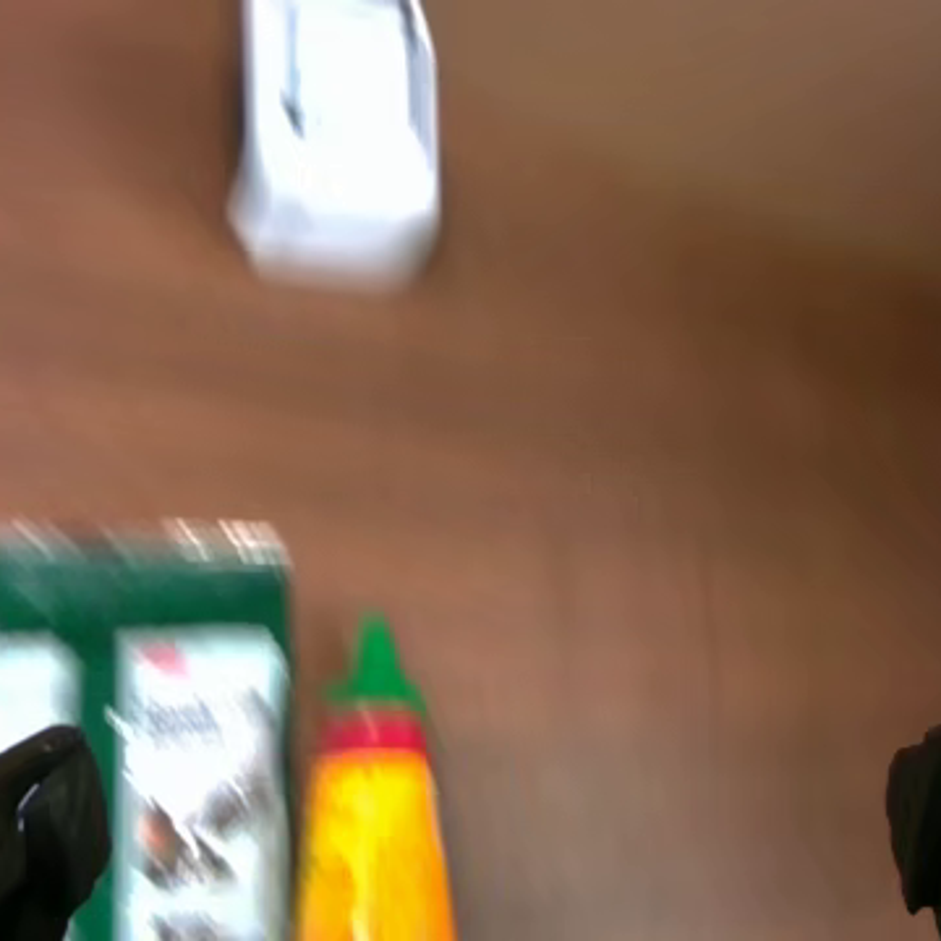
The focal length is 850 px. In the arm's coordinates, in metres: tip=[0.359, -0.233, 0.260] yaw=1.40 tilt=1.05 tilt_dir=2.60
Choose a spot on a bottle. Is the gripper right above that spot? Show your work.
Bottle: at (372, 858)
Where the gripper would land: (101, 863)
Error right in the picture ≈ 0.077 m
Error up in the picture ≈ 0.002 m
Picture right, in the arm's axes = (cos(yaw), sin(yaw)) = (cos(1.40), sin(1.40)) = (0.170, 0.985)
Picture up, in the arm's axes = (-sin(yaw), cos(yaw)) = (-0.985, 0.170)
Move = error right × picture right + error up × picture up = 0.077 × (0.170, 0.985) + 0.002 × (-0.985, 0.170) = (0.011, 0.076) m
Target = tip + move = (0.359, -0.233) + (0.011, 0.076) = (0.370, -0.157) m
Distance to move = √(0.011² + 0.076²) = 0.077 m
Lined up (within 0.02 m)? 0.077 ≥ 0.02, so no
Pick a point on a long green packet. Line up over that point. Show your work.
Long green packet: at (111, 631)
Where the gripper would land: (101, 863)
Error right in the picture ≈ -0.015 m
Error up in the picture ≈ 0.081 m
Picture right, in the arm's axes = (cos(yaw), sin(yaw)) = (cos(1.40), sin(1.40)) = (0.170, 0.985)
Picture up, in the arm's axes = (-sin(yaw), cos(yaw)) = (-0.985, 0.170)
Move = error right × picture right + error up × picture up = -0.015 × (0.170, 0.985) + 0.081 × (-0.985, 0.170) = (-0.082, -0.001) m
Target = tip + move = (0.359, -0.233) + (-0.082, -0.001) = (0.277, -0.234) m
Distance to move = √((-0.082)² + (-0.001)²) = 0.082 m
Already lined up (within 0.02 m)? 0.082 ≥ 0.02, so no
